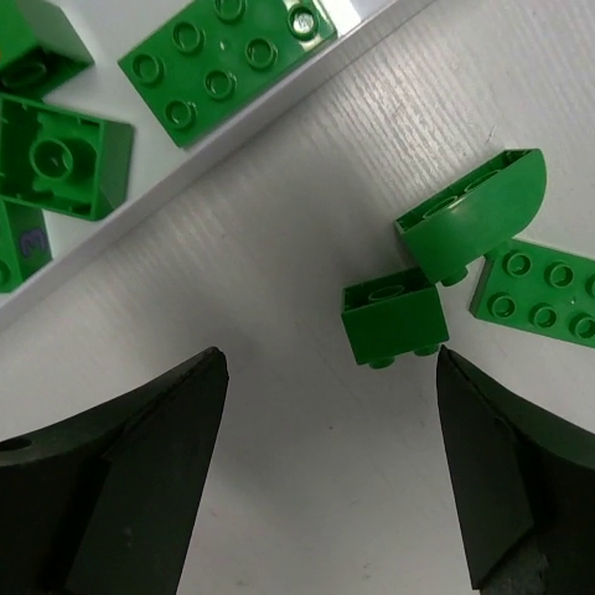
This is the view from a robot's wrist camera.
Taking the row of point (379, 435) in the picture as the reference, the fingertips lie above it.
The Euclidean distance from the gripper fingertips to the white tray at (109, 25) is 129 mm.
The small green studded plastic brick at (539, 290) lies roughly 82 mm from the fingertips.
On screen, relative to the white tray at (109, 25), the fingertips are lower.
